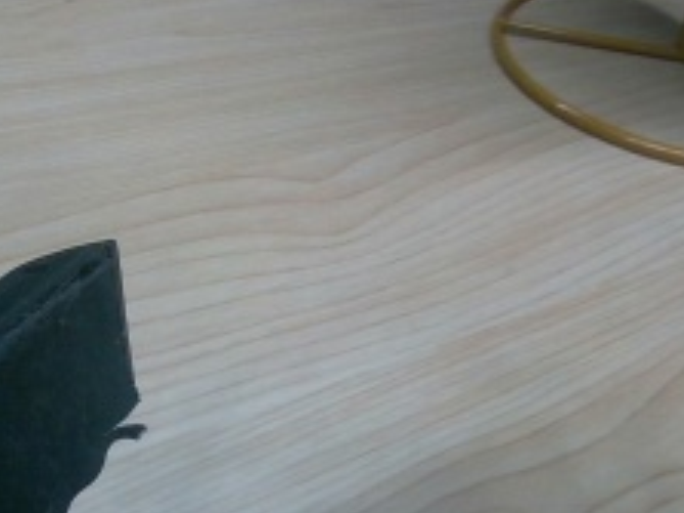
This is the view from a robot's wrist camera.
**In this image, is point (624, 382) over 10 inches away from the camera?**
No.

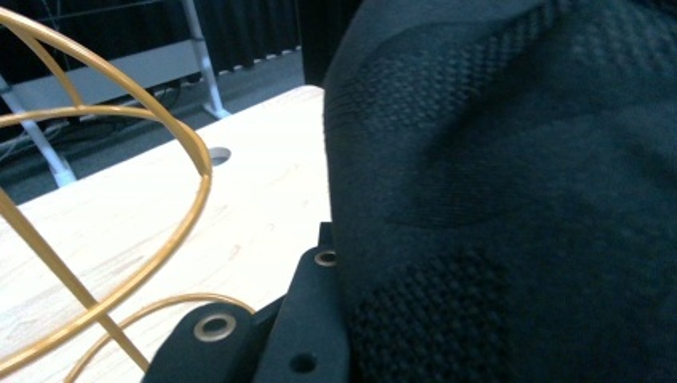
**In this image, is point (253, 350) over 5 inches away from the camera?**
No.

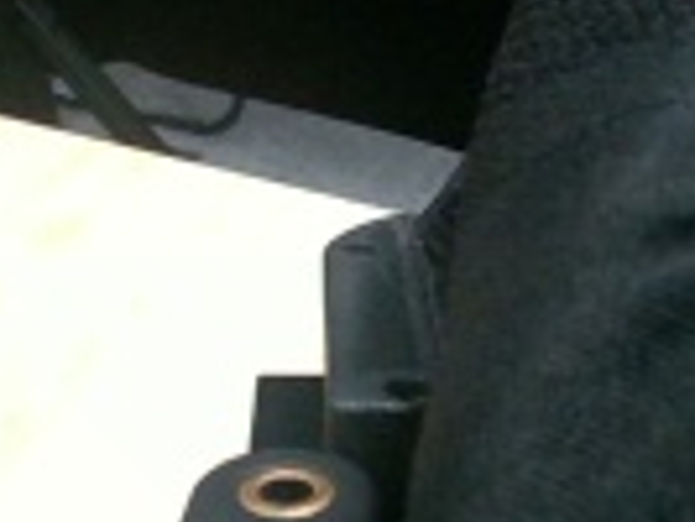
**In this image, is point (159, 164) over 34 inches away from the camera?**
No.

